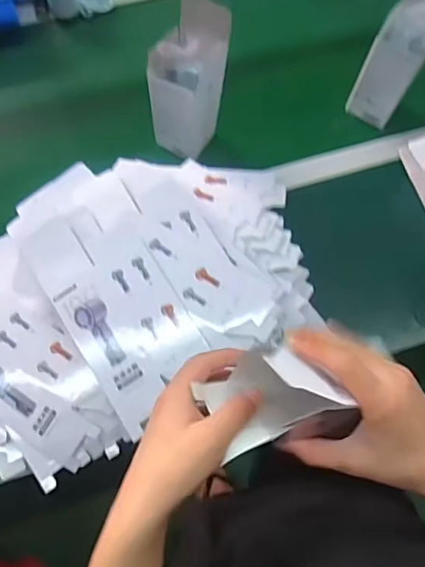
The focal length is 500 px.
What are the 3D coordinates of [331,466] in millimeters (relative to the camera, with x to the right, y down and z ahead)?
(96, 148, 408)

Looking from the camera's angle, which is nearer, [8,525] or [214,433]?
[214,433]

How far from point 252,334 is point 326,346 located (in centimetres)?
23.9

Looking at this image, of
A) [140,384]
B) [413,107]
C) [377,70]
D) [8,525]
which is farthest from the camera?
[8,525]

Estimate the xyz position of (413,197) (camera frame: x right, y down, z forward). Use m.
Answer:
(0.325, -0.139, 0.826)

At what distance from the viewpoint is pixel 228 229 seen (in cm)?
67.3

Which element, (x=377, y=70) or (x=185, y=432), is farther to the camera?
(x=377, y=70)

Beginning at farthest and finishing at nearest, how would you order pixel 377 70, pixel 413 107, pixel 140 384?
pixel 413 107, pixel 377 70, pixel 140 384

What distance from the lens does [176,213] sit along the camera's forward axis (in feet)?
2.18

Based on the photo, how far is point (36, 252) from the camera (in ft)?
2.15

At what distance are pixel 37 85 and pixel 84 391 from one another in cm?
61.4

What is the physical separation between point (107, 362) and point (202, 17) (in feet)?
1.46

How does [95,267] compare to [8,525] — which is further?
[8,525]

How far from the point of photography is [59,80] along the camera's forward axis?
3.112 feet

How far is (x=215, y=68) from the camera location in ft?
2.26

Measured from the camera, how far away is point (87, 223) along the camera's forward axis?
64.1 cm

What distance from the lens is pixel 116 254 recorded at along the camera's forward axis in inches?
24.88

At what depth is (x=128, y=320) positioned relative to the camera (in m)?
0.62

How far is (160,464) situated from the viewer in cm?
37.9

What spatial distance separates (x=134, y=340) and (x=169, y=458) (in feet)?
0.83

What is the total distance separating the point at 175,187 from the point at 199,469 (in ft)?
1.36

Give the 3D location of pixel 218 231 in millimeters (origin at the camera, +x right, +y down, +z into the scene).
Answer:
(7, -69, 668)

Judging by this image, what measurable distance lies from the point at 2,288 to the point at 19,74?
0.47 m
